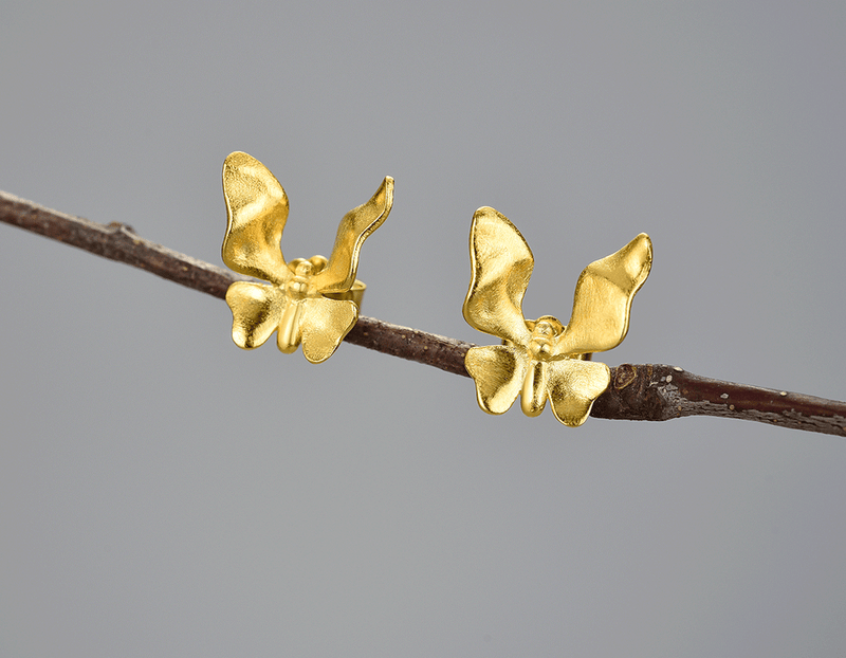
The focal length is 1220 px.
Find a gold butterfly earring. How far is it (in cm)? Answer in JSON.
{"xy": [544, 339], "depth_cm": 9.0}
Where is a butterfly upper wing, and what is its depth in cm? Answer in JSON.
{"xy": [497, 276], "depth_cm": 9.1}
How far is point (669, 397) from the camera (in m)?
0.09
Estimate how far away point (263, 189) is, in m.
0.10
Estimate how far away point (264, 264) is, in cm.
9.7
